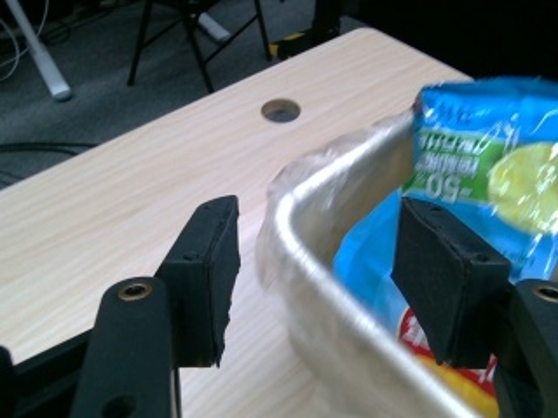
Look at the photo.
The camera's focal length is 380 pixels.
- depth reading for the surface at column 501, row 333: 71 millimetres.
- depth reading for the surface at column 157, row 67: 1651 millimetres.
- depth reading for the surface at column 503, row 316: 71 millimetres.
